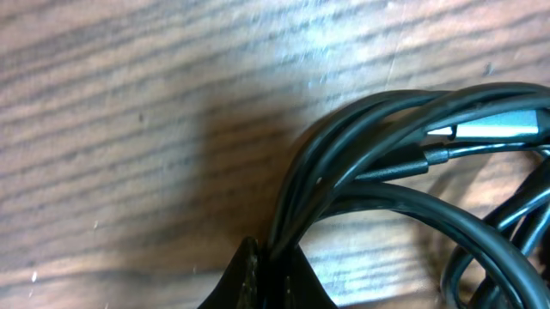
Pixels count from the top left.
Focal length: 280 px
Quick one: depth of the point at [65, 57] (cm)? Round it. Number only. 9
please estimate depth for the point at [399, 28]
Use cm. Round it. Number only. 9
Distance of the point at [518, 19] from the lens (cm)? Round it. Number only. 9
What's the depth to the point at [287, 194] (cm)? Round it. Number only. 9
